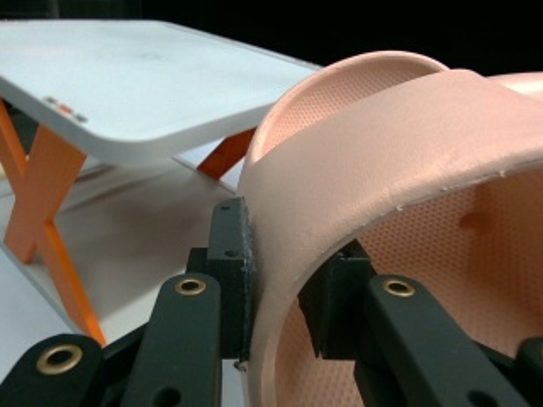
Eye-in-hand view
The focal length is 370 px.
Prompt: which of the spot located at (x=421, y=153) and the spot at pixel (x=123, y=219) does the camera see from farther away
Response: spot at pixel (x=123, y=219)

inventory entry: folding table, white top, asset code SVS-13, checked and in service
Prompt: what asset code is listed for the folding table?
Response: the folding table's asset code is SVS-13.

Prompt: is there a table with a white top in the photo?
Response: yes, there is

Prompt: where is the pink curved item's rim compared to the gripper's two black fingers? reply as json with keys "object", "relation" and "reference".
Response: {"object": "rim of the pink curved item", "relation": "between", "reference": "the gripper's two black fingers"}

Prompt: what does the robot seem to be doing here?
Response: gripping a pink curved item by its edge

